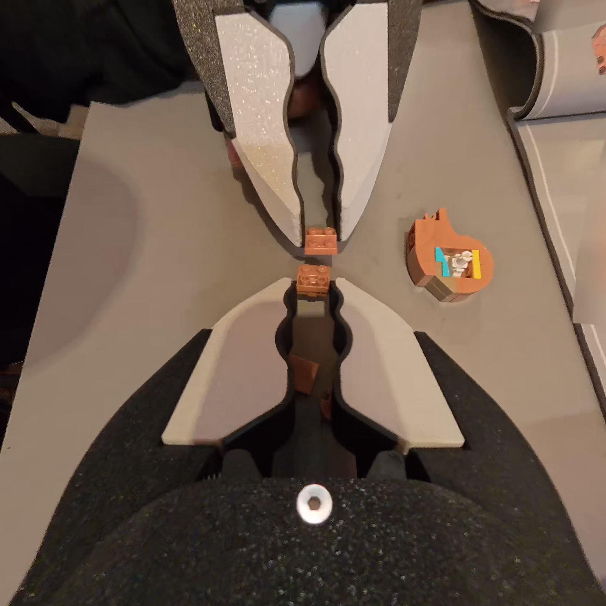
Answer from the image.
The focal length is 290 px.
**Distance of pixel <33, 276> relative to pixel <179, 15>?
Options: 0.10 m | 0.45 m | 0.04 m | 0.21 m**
0.21 m

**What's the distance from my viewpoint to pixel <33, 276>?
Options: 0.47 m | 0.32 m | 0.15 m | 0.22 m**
0.22 m

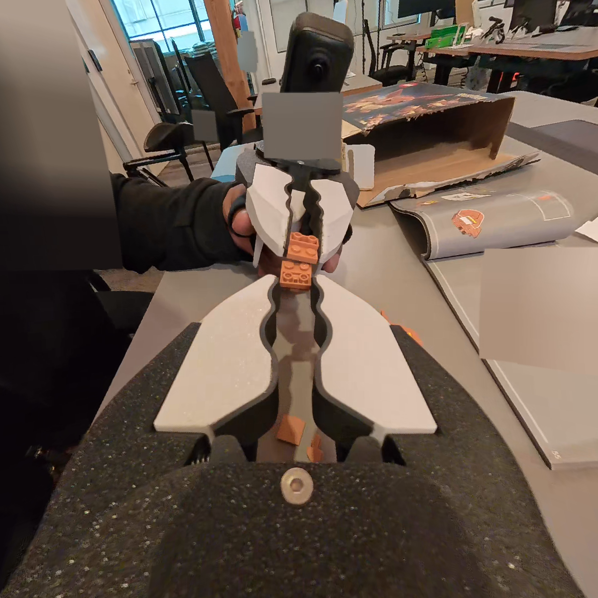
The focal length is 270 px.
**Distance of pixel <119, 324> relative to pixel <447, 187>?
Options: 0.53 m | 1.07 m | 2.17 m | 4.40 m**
0.53 m

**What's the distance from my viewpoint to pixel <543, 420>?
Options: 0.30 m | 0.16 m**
0.16 m

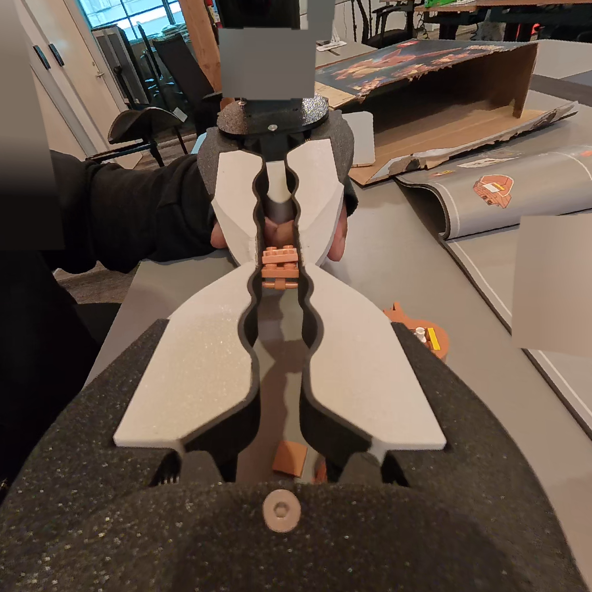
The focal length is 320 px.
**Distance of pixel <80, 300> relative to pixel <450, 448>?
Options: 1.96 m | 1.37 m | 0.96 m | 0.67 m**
1.96 m

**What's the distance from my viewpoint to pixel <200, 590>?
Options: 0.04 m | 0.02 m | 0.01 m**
0.04 m

